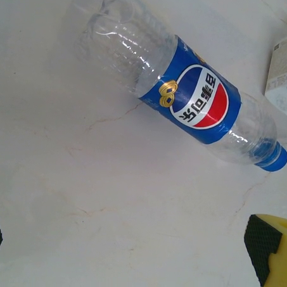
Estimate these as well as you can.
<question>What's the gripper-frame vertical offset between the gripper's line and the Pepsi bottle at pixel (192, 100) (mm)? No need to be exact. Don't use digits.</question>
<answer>up thirteen millimetres</answer>
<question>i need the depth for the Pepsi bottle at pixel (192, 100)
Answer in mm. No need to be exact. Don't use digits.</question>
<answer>one hundred ninety millimetres</answer>
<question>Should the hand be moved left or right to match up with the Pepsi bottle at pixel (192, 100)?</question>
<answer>right</answer>
